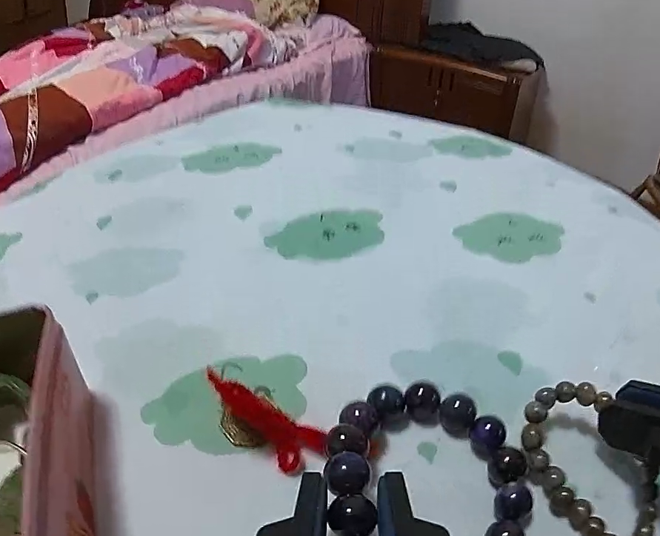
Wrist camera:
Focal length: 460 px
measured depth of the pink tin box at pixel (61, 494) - 102 mm.
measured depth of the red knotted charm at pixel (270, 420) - 148 mm.
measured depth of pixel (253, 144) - 338 mm.
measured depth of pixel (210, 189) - 288 mm.
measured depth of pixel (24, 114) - 713 mm.
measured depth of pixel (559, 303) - 209 mm.
